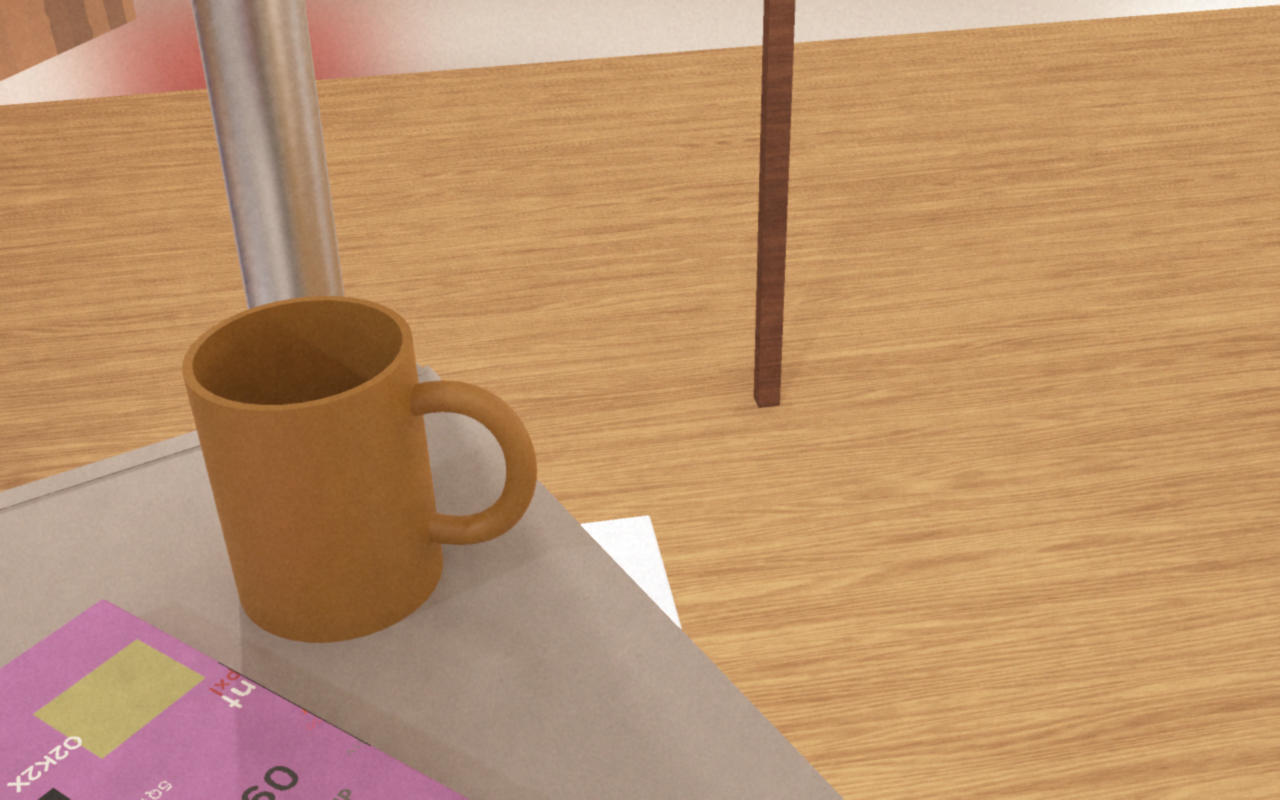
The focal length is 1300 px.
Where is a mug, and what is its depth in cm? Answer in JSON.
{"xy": [335, 464], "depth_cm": 38.4}
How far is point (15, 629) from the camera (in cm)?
42.7
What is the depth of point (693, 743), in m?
0.38
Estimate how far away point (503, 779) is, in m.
0.37
